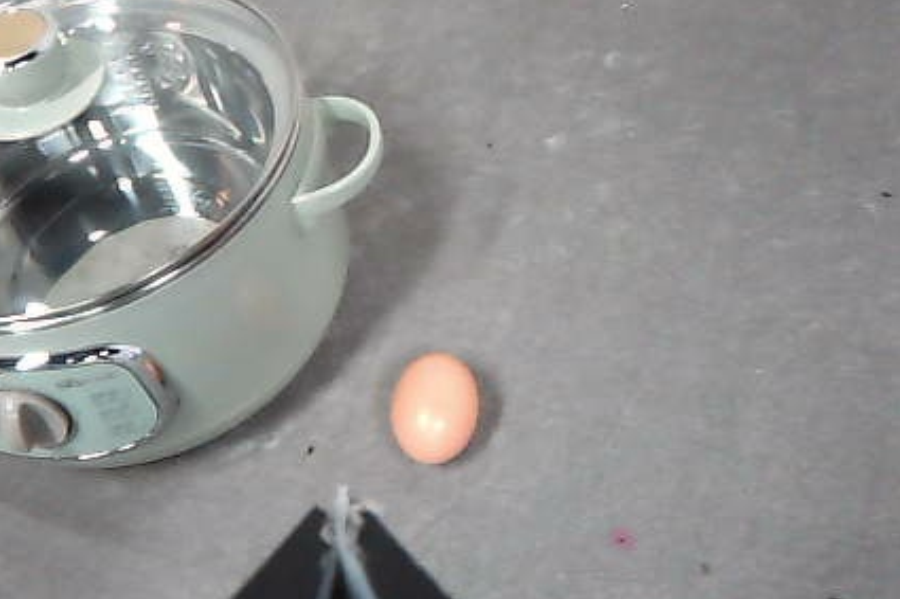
Looking at this frame, how far are the fingertips from the egg seen at (433, 411), in cm? Tell me briefly.
=> About 31.7 cm straight-line.
How big is the sideways gap from the hand to the pot seen at (81, 219), and which way, in cm? Tell me briefly.
=> Should be 15.0 cm left.
Still short of the lid seen at (90, 134) after the jaws advance 18 cm straight ahead? (yes/no)
=> Yes
Is the gripper going to be short of the pot seen at (81, 219) even after moving 88 cm in the direction it points? (yes/no)
=> No
